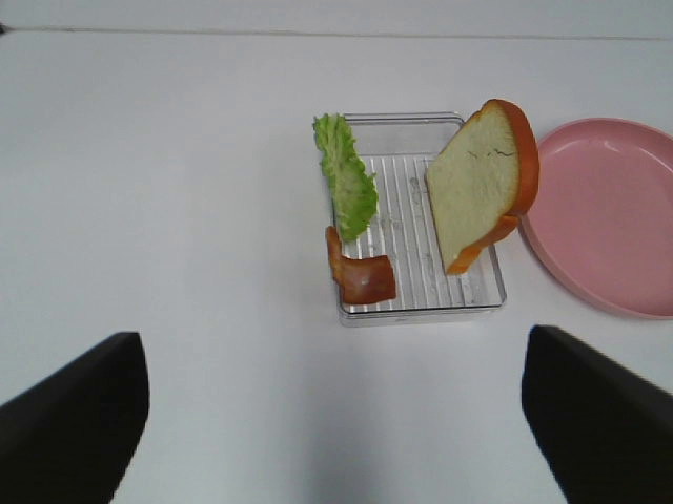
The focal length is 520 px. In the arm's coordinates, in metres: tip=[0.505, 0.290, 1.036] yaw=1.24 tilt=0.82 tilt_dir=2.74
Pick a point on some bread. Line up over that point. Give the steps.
Bread: pixel (482, 179)
Where the gripper would land: (291, 446)
Error right in the picture ≈ 0.139 m
Error up in the picture ≈ 0.190 m
Picture right, in the arm's axes = (cos(yaw), sin(yaw)) = (cos(1.24), sin(1.24)) = (0.325, 0.946)
Picture up, in the arm's axes = (-sin(yaw), cos(yaw)) = (-0.946, 0.325)
Move = error right × picture right + error up × picture up = 0.139 × (0.325, 0.946) + 0.190 × (-0.946, 0.325) = (-0.135, 0.193) m
Target = tip + move = (0.505, 0.290) + (-0.135, 0.193) = (0.370, 0.483) m
Length of the move = √((-0.135)² + 0.193²) = 0.236 m
Lined up before the move (within 0.02 m)? 0.236 ≥ 0.02, so no
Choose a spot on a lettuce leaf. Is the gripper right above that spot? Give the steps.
Lettuce leaf: pixel (351, 186)
Where the gripper would land: (291, 446)
Error right in the picture ≈ 0.045 m
Error up in the picture ≈ 0.222 m
Picture right, in the arm's axes = (cos(yaw), sin(yaw)) = (cos(1.24), sin(1.24)) = (0.325, 0.946)
Picture up, in the arm's axes = (-sin(yaw), cos(yaw)) = (-0.946, 0.325)
Move = error right × picture right + error up × picture up = 0.045 × (0.325, 0.946) + 0.222 × (-0.946, 0.325) = (-0.195, 0.115) m
Target = tip + move = (0.505, 0.290) + (-0.195, 0.115) = (0.310, 0.405) m
Length of the move = √((-0.195)² + 0.115²) = 0.226 m
Lined up (within 0.02 m)? 0.226 ≥ 0.02, so no
